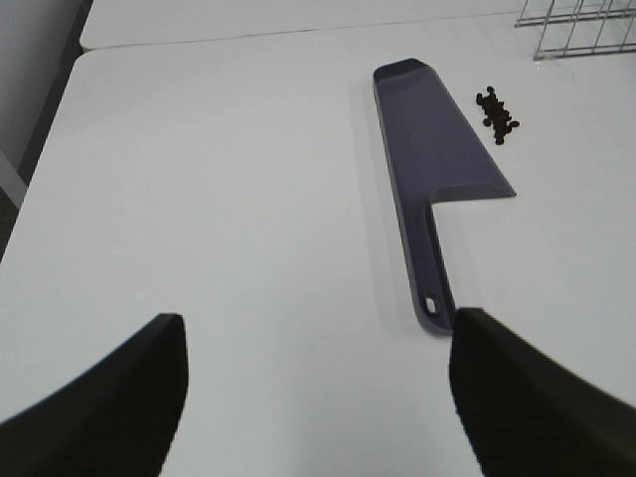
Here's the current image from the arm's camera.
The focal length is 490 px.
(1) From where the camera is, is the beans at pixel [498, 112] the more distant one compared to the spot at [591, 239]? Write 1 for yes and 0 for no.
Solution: 1
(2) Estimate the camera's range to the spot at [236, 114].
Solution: Roughly 53.6 cm.
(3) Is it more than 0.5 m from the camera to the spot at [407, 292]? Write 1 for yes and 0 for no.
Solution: 0
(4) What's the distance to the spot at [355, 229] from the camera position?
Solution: 44.1 cm.
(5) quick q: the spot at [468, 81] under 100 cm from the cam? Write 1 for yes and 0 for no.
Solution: 1
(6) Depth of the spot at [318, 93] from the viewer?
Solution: The spot at [318, 93] sits about 55.2 cm away.
